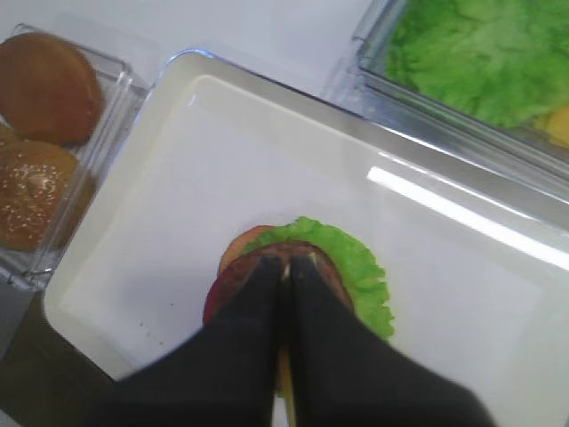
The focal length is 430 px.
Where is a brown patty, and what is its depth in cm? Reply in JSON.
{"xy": [50, 89], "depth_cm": 36.2}
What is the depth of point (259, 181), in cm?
33.7
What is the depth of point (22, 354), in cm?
141.1
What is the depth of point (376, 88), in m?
0.269
